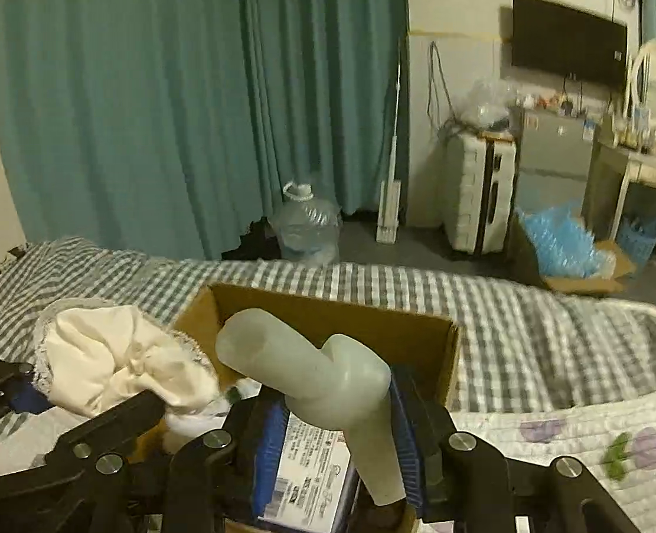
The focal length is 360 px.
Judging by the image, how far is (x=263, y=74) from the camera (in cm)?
175.5

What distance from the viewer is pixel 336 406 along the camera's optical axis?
0.099m

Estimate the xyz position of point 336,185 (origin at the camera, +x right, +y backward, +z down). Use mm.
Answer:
(49, -2053, -466)

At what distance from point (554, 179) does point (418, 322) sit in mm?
1518

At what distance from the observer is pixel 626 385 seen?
25.4 cm

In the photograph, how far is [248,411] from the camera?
88 mm

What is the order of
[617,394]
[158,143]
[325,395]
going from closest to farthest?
[325,395] → [617,394] → [158,143]

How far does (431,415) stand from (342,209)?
6.736 ft

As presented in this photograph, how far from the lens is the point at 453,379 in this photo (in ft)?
0.680

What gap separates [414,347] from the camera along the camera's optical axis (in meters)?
0.254

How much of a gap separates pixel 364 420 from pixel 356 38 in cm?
196.9

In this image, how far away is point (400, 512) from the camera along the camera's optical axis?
0.692ft

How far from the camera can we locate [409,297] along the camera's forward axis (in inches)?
16.52

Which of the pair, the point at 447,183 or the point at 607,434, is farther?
the point at 447,183

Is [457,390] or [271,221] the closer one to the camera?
[457,390]

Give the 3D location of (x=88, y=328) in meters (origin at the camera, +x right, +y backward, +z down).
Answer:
(-0.112, -0.142, 0.028)

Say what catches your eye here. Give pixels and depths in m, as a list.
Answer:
- bed (605, 447): 0.210 m

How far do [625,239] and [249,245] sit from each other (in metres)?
1.924
